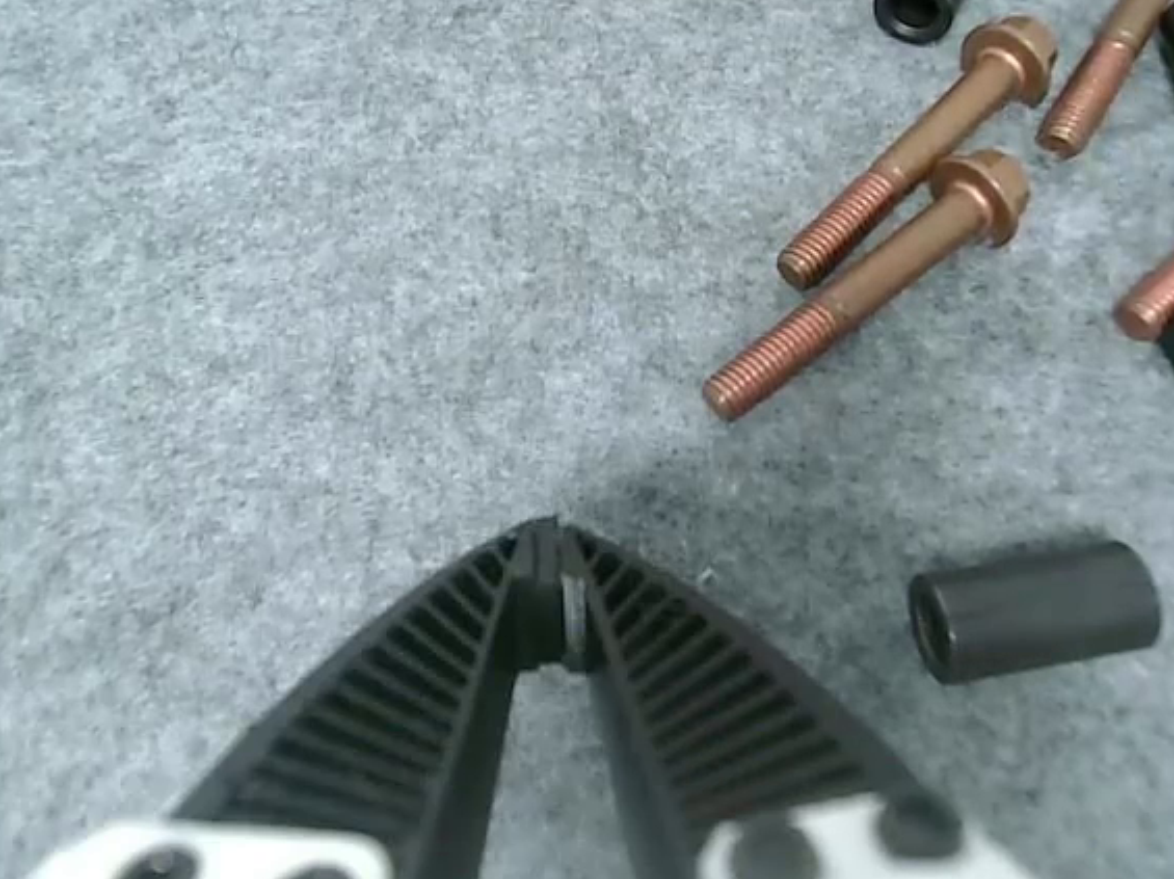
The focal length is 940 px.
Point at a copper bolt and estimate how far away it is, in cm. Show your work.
Pixel: (981, 190)
Edge pixels: (749, 411), (1017, 162)
Size in pixels = sqrt((1017 - 749)^2 + (411 - 162)^2) = 366 px
Actual size: about 7.1 cm
Depth = focal length * actual size / size in pixels = 940 * 7.1 / 366 = 18.2 cm
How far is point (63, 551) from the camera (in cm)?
17.4
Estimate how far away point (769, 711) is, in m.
0.093
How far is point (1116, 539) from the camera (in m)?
0.167
